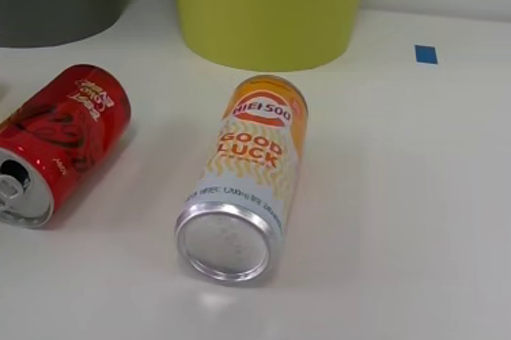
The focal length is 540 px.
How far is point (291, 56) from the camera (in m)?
0.446
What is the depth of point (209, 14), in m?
0.430
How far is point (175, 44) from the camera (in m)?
0.486
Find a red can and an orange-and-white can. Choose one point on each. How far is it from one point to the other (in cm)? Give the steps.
Red can: at (33, 163), depth: about 26.9 cm
Orange-and-white can: at (242, 206), depth: about 24.0 cm
Difference across the image: about 10.9 cm
Depth difference = 26.9 - 24.0 = 2.9 cm
Straight-line distance = sqrt(difference across the image^2 + depth difference^2) = sqrt(10.9^2 + 2.9^2) = 11.3 cm
